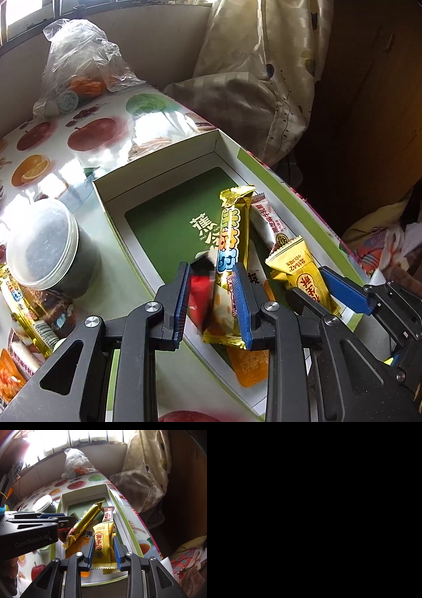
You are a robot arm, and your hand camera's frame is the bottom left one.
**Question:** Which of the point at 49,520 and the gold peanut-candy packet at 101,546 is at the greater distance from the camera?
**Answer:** The gold peanut-candy packet at 101,546.

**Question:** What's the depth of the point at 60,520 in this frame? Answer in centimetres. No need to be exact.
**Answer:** 10 cm.

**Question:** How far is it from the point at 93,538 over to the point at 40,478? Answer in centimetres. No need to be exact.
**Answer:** 68 cm.

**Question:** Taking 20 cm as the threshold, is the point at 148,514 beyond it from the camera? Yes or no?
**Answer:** Yes.

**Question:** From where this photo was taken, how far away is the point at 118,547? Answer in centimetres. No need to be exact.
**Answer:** 9 cm.

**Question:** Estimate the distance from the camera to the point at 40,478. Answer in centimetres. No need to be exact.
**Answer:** 44 cm.

